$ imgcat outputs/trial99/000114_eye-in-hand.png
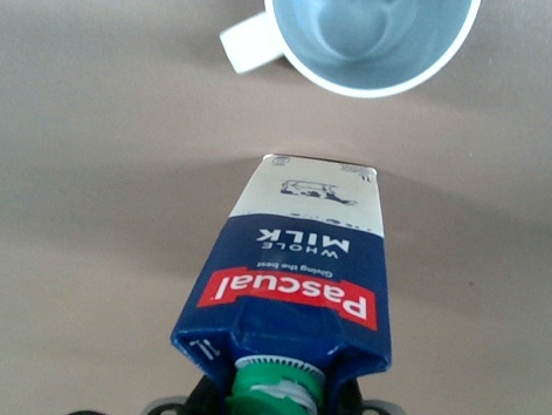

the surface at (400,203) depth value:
30.4 centimeters
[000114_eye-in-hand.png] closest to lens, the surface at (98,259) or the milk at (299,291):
the milk at (299,291)
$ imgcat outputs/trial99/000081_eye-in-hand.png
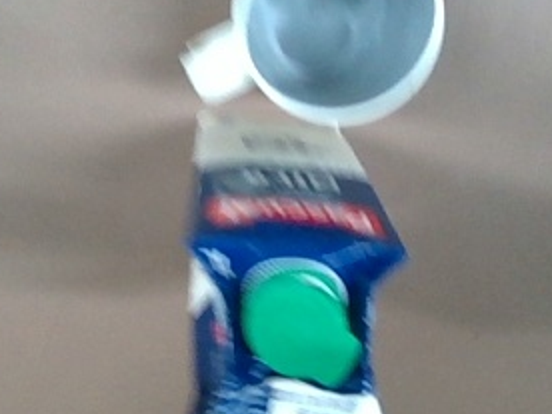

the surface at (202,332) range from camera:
25.5 centimeters
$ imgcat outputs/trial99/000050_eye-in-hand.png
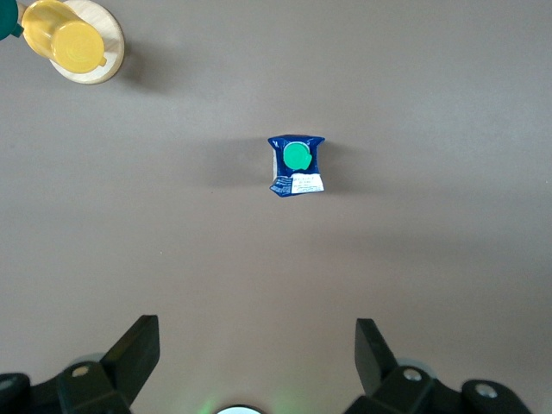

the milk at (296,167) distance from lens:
39.8 centimeters
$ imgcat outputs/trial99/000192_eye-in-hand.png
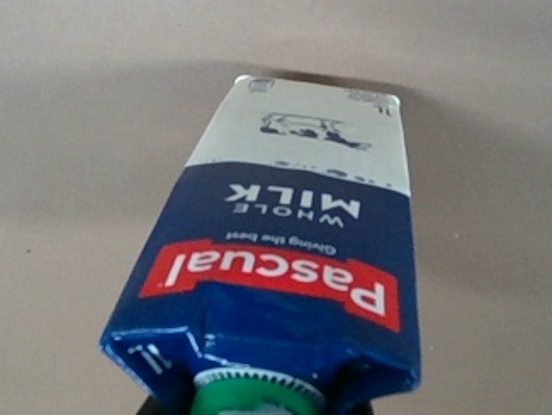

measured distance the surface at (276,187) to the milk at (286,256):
3.4 centimeters
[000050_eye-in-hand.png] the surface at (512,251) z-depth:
62.1 centimeters
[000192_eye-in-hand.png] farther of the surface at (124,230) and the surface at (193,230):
the surface at (124,230)
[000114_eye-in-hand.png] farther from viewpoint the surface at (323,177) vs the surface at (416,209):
the surface at (416,209)
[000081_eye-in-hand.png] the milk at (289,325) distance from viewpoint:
22.7 centimeters
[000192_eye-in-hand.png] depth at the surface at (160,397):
14.1 centimeters
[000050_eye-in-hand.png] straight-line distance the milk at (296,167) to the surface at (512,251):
48.9 centimeters
